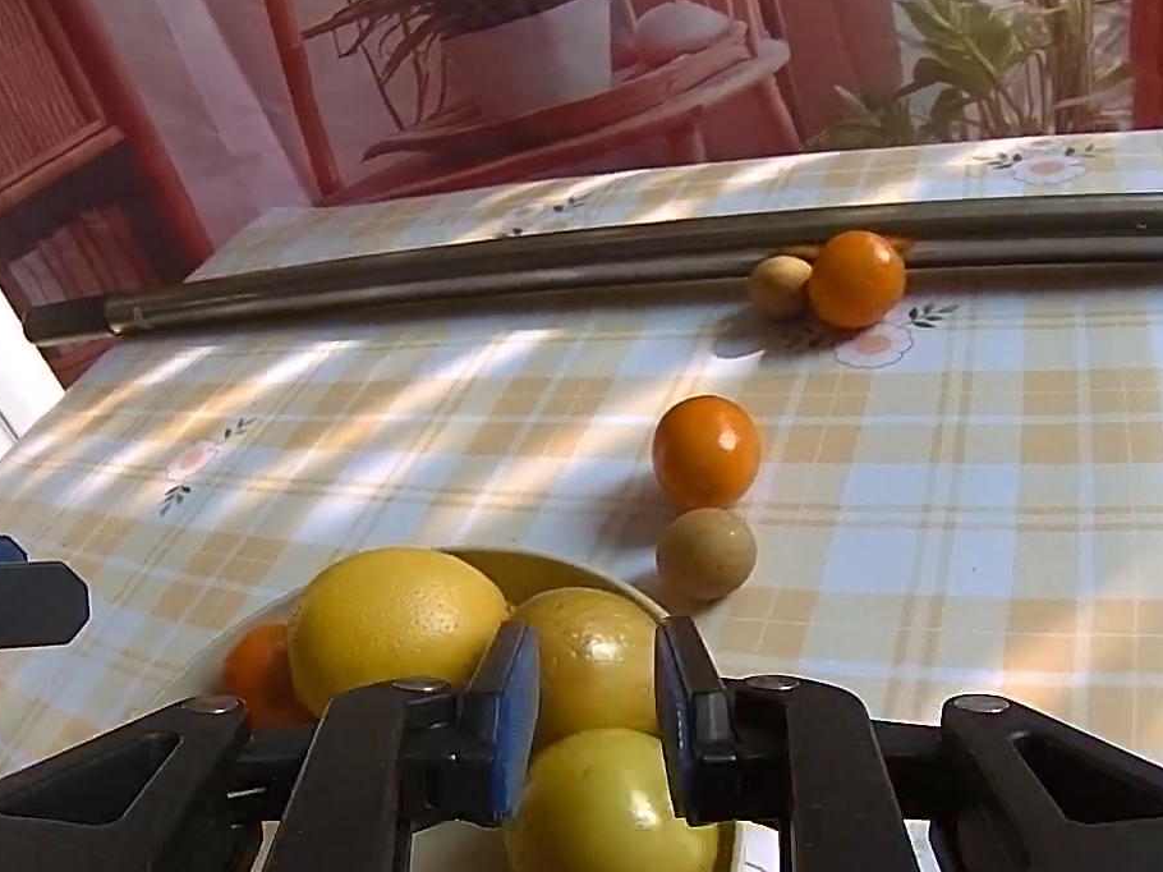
How much is the width of the small dull brown fruit at (x=709, y=546) in centimeters? Roughly is fine. -> 3 cm
Please tell me the depth of the tangerine at (x=702, y=453) as seen from the camera. Give it in centimeters. Roughly is fine. -> 29 cm
